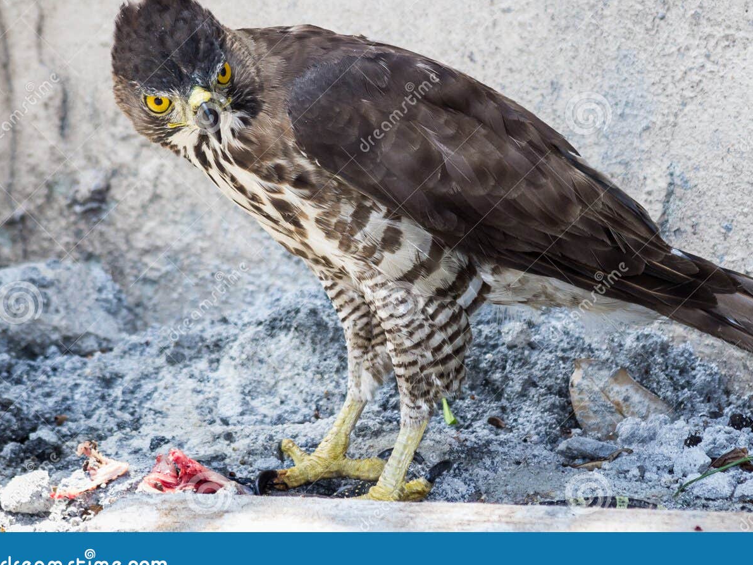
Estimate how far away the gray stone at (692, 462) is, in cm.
330.1
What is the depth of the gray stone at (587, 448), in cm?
350.8
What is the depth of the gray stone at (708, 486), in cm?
312.9
